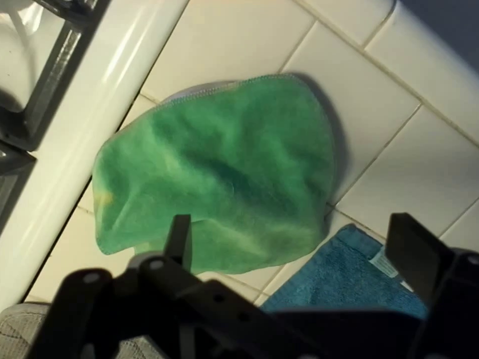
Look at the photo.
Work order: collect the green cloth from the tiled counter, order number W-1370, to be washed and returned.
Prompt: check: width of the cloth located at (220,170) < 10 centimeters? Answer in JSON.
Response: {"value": false}

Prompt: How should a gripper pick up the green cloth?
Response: Pinch a raised fold and lift gently

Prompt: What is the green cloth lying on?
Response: A white tiled surface

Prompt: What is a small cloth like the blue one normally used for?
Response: It is normally used for wiping and drying things.

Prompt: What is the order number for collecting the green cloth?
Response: W-1370

